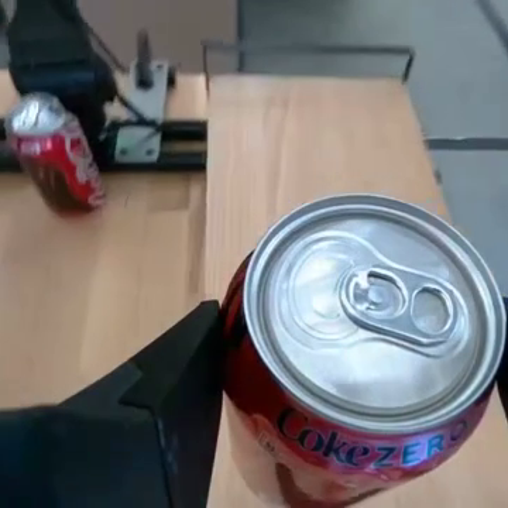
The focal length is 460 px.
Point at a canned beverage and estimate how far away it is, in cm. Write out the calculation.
Position in the image: (364, 309)
Endpoints: (227, 355), (502, 344)
Size in the image = sqrt((502 - 227)^2 + (355 - 344)^2) = 275 px
Real size ≈ 5.6 cm
Depth = focal length * real size / size in the image = 460 * 5.6 / 275 = 9.4 cm
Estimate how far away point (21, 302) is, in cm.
45.8
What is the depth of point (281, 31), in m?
2.518
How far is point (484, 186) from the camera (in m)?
1.918
